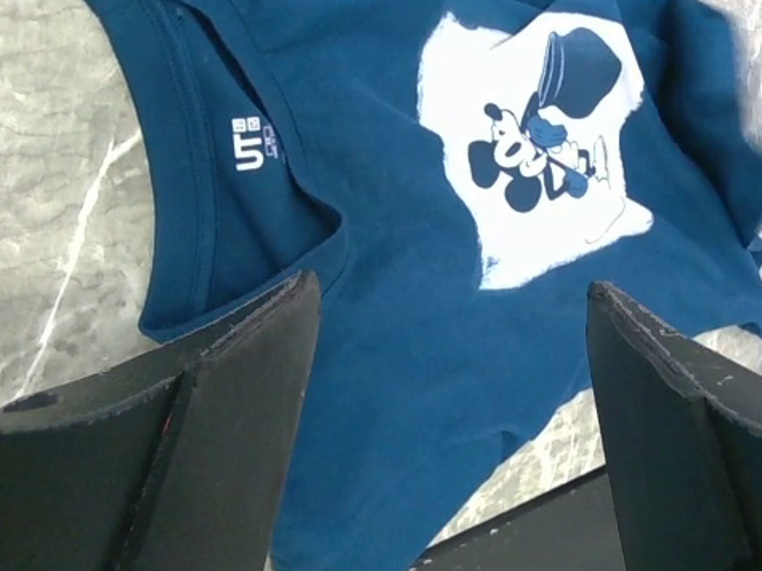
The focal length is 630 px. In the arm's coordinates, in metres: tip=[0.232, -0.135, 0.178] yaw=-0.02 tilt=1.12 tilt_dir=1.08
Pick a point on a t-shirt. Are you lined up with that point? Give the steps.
T-shirt: pixel (376, 105)
Where the gripper would land if it went straight down: (203, 269)
Error right in the picture ≈ 0.079 m
Error up in the picture ≈ 0.083 m
Picture right, in the arm's axes = (cos(yaw), sin(yaw)) = (cos(-0.02), sin(-0.02)) = (1.000, -0.020)
Picture up, in the arm's axes = (-sin(yaw), cos(yaw)) = (0.020, 1.000)
Move = error right × picture right + error up × picture up = 0.079 × (1.000, -0.020) + 0.083 × (0.020, 1.000) = (0.081, 0.081) m
Target = tip + move = (0.232, -0.135) + (0.081, 0.081) = (0.313, -0.054) m
Distance to move = √(0.081² + 0.081²) = 0.115 m
Lined up (within 0.02 m)? 0.115 ≥ 0.02, so no
